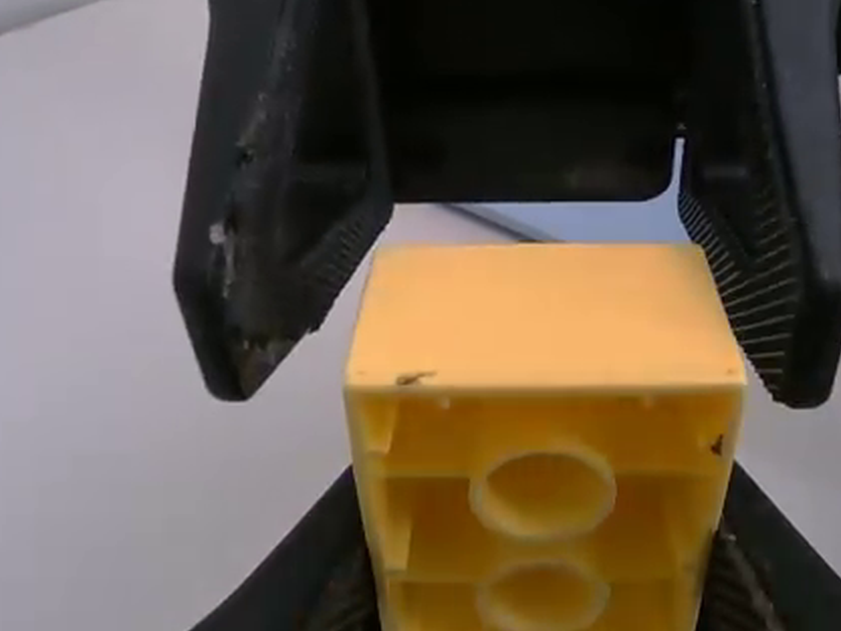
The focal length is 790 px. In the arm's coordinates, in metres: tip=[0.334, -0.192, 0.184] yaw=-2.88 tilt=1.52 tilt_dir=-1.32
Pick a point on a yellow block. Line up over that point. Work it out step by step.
Yellow block: pixel (549, 315)
Where the gripper would land: (539, 484)
Gap right in the image ~ -0.008 m
Gap up in the image ~ -0.008 m, ignoring height (the point only appears above the landing spot because of the viewpoint)
Image right, in the arm's axes = (cos(yaw), sin(yaw)) = (cos(-2.88), sin(-2.88)) = (-0.966, -0.259)
Image up, in the arm's axes = (-sin(yaw), cos(yaw)) = (0.259, -0.966)
Move = gap right * image right + gap up * image up = -0.008 * (-0.966, -0.259) + (-0.008) * (0.259, -0.966) = (0.006, 0.010) m
Target = tip + move = (0.334, -0.192) + (0.006, 0.010) = (0.340, -0.182) m
Length of the move = sqrt(0.006**2 + 0.010**2) = 0.012 m
Lined up already (within 0.02 m)? 0.012 < 0.02, so yes
